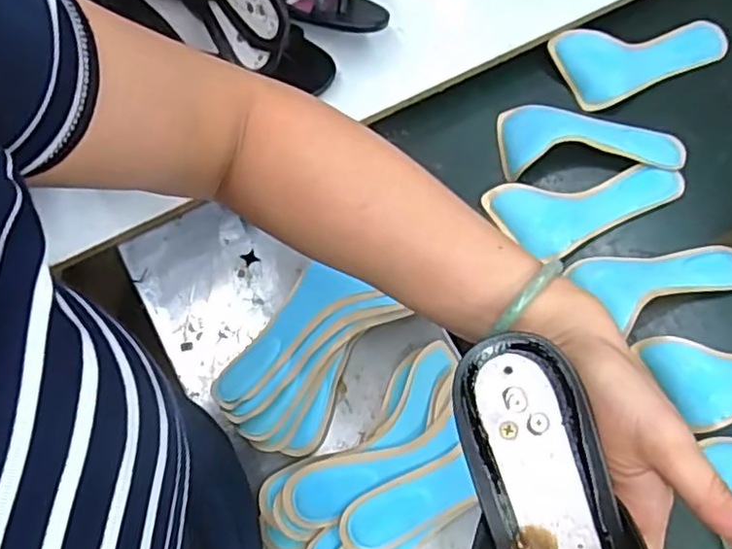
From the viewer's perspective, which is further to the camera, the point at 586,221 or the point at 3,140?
the point at 586,221

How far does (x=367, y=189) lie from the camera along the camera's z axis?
0.32 meters

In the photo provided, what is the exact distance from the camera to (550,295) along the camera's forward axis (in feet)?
1.01

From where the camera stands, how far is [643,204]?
65.6 cm

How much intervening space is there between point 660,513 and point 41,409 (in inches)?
10.03

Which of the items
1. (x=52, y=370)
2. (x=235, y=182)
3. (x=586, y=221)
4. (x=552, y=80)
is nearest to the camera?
(x=52, y=370)

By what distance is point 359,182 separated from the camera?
0.33 metres

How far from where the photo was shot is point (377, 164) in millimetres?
327

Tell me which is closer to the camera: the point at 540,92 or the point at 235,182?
the point at 235,182

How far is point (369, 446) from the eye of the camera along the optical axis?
0.52 meters

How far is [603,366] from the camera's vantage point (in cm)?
28.1

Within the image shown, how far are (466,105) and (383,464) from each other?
0.38 m

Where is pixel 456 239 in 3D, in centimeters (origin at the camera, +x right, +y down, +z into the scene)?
(4.4, -1.7, 31.9)

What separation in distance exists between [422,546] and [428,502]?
4.5 centimetres

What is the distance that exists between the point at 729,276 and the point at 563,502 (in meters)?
0.43

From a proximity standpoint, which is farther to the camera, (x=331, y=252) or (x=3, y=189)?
(x=331, y=252)

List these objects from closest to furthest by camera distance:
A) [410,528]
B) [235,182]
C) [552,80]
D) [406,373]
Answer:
[235,182]
[410,528]
[406,373]
[552,80]

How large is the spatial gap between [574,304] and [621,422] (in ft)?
0.19

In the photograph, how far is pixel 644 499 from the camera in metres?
0.28

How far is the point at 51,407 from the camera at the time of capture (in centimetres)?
19.3

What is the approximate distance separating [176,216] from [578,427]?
43.6 centimetres

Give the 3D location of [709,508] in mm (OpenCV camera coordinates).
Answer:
(139, 95, 258)

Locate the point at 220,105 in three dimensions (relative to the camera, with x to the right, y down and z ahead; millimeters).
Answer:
(-69, -79, 313)
